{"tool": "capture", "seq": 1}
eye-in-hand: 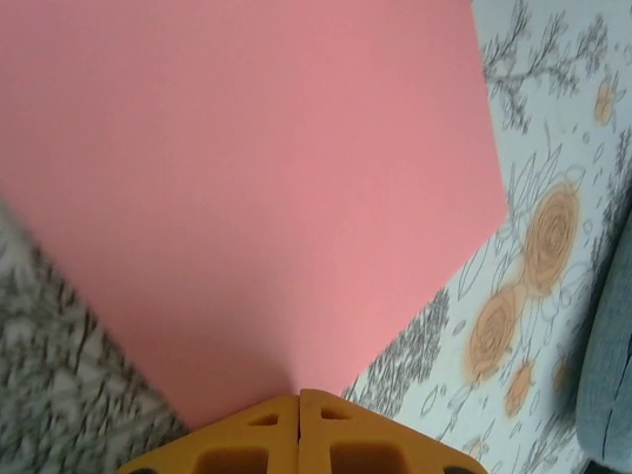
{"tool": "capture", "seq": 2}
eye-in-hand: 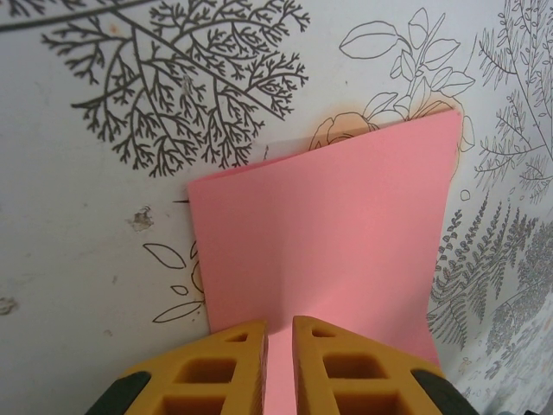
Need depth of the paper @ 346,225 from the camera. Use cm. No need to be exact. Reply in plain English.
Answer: That's 10 cm.
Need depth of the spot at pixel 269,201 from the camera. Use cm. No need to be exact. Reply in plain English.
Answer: That's 8 cm.
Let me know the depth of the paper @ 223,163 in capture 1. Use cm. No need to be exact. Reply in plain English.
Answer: Around 7 cm.
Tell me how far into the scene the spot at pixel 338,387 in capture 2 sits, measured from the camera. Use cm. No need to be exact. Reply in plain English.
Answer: I'd say 6 cm.
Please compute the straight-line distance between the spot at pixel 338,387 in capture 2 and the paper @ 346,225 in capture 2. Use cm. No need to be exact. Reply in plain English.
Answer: Estimated: 5 cm.
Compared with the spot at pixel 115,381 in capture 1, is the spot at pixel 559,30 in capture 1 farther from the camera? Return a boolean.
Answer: true
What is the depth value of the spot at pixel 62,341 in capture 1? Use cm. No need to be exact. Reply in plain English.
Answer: Approximately 6 cm.
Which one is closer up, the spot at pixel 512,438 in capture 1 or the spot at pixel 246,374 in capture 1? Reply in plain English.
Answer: Closer: the spot at pixel 246,374 in capture 1
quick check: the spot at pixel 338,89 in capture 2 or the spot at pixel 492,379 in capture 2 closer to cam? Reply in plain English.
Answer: The spot at pixel 338,89 in capture 2 sits closer.
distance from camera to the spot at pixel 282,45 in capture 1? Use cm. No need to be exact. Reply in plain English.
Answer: 8 cm, roughly.
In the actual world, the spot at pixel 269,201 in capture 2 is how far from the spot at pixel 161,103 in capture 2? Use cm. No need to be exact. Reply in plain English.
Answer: It's about 3 cm.
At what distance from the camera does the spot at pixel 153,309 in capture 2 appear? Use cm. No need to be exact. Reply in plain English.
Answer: Looks like 7 cm.
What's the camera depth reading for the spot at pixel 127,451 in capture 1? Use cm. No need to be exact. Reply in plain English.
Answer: Roughly 7 cm.
